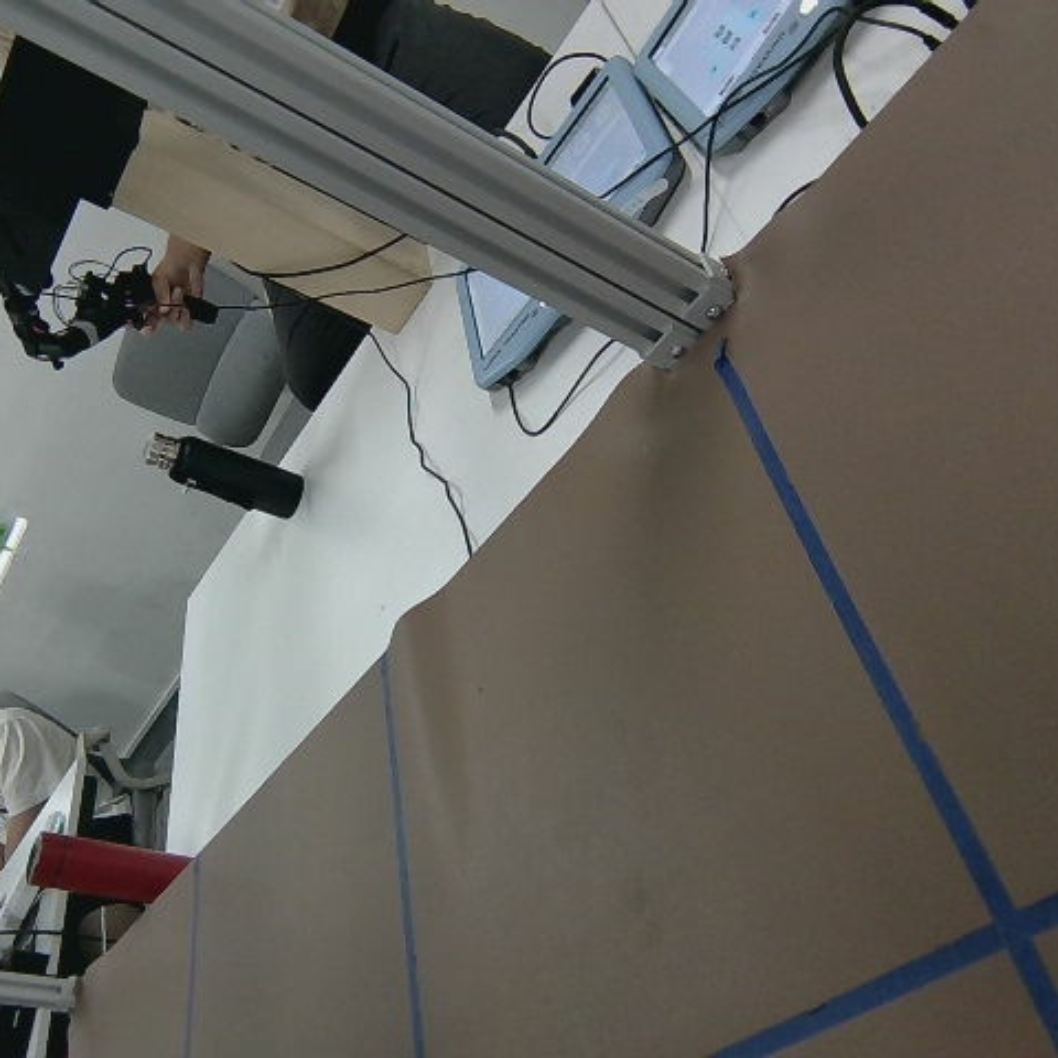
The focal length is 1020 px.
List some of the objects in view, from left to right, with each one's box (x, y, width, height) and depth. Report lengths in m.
- red cylinder: [29, 833, 163, 71]; 1.242 m
- black bottle: [145, 432, 159, 86]; 1.450 m
- blue tablet device: [458, 57, 225, 331]; 0.965 m
- blue tablet device: [635, 0, 216, 154]; 0.846 m

